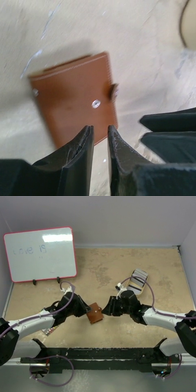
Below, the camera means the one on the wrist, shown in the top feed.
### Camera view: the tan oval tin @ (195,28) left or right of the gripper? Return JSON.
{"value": "right"}

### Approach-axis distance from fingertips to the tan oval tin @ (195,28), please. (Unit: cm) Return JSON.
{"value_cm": 20.2}

